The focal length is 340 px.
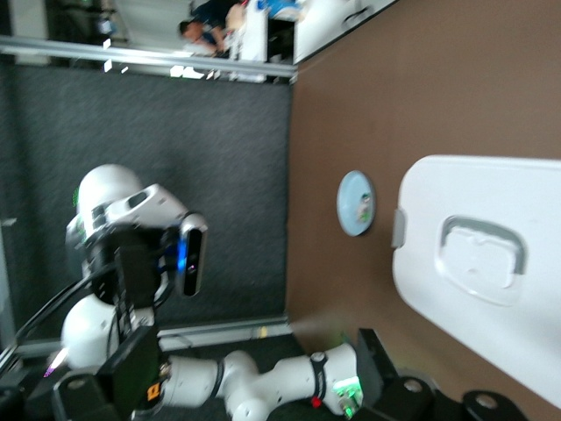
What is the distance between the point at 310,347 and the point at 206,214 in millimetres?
748

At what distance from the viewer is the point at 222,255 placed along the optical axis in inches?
64.44

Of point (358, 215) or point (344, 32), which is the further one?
point (344, 32)

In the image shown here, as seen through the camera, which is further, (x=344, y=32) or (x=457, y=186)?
(x=344, y=32)

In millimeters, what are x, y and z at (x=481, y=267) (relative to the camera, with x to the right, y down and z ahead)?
(243, 68, 410)

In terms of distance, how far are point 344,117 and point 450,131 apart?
455 millimetres

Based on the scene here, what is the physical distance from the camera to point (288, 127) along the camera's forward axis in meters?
1.586

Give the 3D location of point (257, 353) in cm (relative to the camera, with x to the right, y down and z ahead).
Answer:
(-11.6, 64.2, 154.2)

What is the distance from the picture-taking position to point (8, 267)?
1.392 m

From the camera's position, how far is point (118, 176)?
55.7cm

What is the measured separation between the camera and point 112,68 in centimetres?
138.8

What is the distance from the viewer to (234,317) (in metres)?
1.700

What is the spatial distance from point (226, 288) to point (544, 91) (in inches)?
57.57

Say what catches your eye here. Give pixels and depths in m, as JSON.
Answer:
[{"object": "box", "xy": [491, 264], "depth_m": 0.398}]

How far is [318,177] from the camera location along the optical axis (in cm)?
126.8

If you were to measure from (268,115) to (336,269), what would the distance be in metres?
0.803

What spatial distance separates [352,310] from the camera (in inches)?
40.98

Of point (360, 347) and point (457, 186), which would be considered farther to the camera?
point (457, 186)
